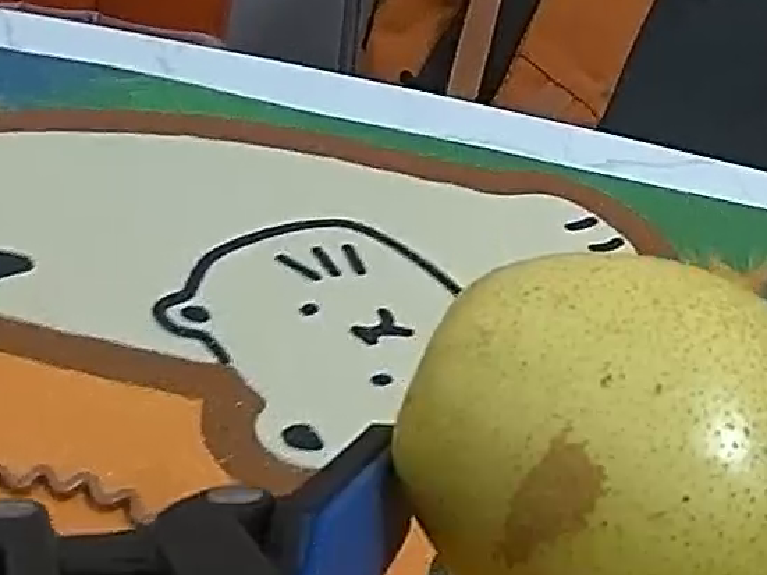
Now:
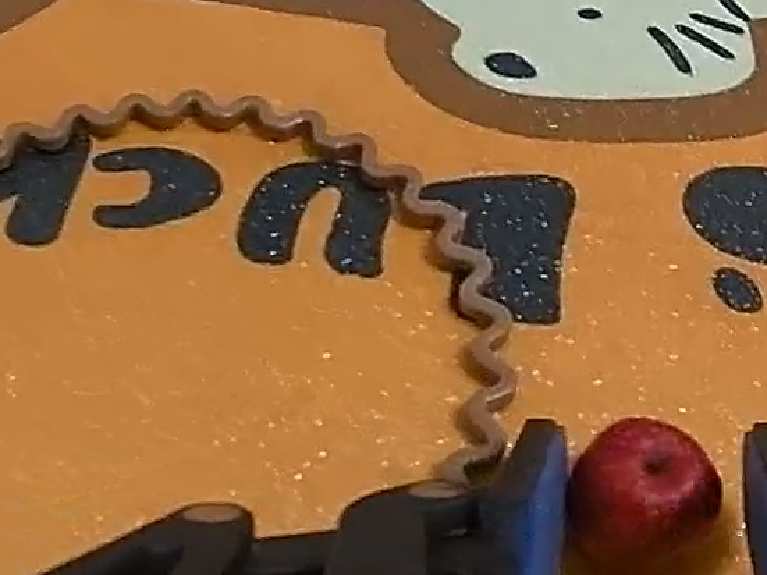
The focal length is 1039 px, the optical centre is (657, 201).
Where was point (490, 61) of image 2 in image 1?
[286, 434]
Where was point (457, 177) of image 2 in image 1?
hidden
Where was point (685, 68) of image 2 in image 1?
hidden
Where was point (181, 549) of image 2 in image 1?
on the gripper
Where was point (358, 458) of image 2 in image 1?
out of view
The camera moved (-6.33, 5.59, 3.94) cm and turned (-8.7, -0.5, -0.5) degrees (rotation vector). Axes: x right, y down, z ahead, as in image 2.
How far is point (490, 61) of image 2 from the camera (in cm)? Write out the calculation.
Same point in image 1: (286, 434)
Lens distortion: too large to triangulate
Estimated depth ~ 24.5 cm
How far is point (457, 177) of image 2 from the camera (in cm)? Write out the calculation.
Same point in image 1: hidden, so can't triangulate
Estimated depth ~ 21.4 cm
